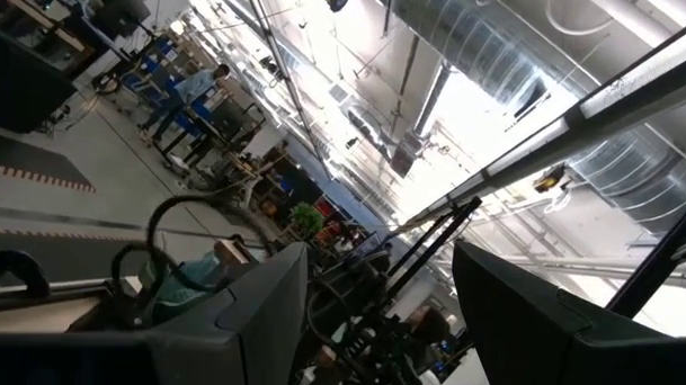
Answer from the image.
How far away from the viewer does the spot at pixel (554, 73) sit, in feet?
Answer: 6.6
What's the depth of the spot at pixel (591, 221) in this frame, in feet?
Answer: 10.3
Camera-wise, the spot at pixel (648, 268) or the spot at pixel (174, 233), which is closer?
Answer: spot at pixel (648, 268)
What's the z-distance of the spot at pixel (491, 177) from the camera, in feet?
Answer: 8.1
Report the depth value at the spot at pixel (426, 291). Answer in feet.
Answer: 15.7
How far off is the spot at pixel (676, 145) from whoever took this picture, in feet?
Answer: 6.1
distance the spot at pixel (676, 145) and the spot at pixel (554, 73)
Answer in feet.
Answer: 2.4
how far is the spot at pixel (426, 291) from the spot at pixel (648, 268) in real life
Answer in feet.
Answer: 14.3
